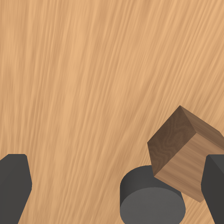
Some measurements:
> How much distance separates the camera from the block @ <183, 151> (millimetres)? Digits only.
148
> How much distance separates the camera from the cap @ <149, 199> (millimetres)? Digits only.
187
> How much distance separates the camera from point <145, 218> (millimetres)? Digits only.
197
